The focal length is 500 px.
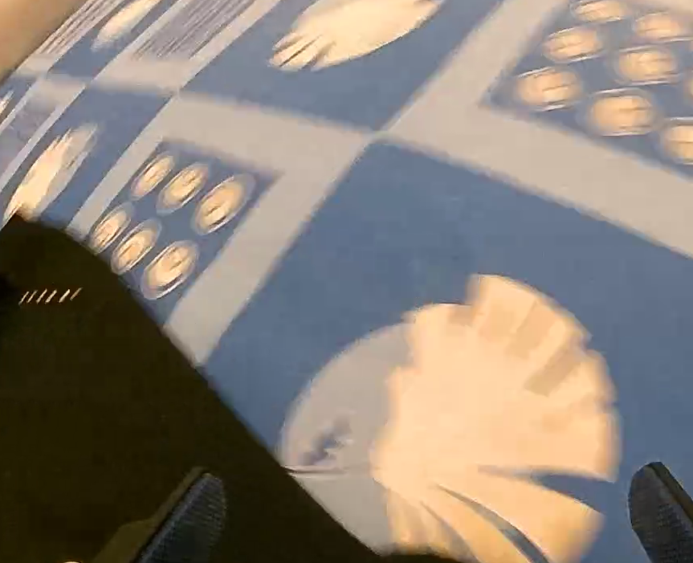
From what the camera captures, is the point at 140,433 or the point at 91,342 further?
the point at 91,342

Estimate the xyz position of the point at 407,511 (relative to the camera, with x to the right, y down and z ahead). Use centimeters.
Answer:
(2.1, 8.5, 16.8)

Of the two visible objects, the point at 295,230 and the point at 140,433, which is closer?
the point at 140,433

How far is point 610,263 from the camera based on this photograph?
186mm

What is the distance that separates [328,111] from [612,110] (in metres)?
0.17

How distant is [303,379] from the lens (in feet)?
0.70

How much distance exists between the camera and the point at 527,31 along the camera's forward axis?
280 millimetres

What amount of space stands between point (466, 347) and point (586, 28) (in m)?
0.23

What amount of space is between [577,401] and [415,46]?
252 mm

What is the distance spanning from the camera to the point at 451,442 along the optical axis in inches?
6.89

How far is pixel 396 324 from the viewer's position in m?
0.21

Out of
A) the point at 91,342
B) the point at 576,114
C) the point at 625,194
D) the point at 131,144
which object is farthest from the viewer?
the point at 131,144

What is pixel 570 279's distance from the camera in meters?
0.19

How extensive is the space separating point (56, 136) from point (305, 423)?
1.615 feet

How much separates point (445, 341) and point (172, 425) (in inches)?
5.27

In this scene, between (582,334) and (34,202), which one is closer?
(582,334)

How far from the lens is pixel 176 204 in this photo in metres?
0.31

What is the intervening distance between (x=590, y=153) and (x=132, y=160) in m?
0.34

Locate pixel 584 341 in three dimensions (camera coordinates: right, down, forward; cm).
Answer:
(9.1, 2.2, 17.5)

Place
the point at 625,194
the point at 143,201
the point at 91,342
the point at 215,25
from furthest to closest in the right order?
1. the point at 215,25
2. the point at 143,201
3. the point at 91,342
4. the point at 625,194

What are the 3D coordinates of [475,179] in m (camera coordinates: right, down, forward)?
(0.062, -0.050, 0.232)

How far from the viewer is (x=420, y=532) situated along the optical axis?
0.16 m

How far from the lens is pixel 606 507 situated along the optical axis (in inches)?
5.58
